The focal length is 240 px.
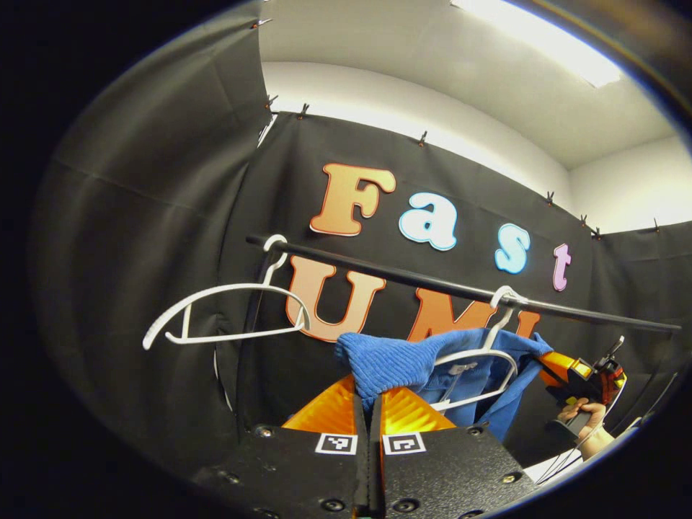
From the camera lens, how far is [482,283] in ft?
2.442

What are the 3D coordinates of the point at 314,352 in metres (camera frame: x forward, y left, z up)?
(0.749, 0.117, -0.372)

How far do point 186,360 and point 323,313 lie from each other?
571mm

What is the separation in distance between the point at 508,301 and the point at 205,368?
3.190 ft

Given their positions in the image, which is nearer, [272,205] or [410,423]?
[410,423]

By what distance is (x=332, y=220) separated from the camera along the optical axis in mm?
776

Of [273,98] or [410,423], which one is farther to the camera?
[273,98]

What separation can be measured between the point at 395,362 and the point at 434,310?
0.676 m

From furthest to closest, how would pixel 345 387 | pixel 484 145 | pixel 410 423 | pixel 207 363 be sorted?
1. pixel 484 145
2. pixel 207 363
3. pixel 345 387
4. pixel 410 423

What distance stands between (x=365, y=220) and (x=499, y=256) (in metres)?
0.552

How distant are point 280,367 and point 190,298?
65.5 centimetres

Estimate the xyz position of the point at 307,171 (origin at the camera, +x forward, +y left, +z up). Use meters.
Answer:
(0.815, 0.154, 0.381)

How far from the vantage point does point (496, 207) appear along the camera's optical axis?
0.801 m

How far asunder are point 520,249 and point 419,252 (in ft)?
1.568

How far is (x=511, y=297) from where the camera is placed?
0.220 metres

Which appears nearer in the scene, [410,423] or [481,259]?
[410,423]

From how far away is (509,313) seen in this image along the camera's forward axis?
23.2 cm

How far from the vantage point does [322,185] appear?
80.5 centimetres

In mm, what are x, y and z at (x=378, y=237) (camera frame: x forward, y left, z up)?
(773, -108, 85)

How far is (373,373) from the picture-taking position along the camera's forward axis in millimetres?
118

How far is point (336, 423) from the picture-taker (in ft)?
0.249

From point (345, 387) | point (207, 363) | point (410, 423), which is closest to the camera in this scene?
point (410, 423)

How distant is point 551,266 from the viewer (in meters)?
0.739
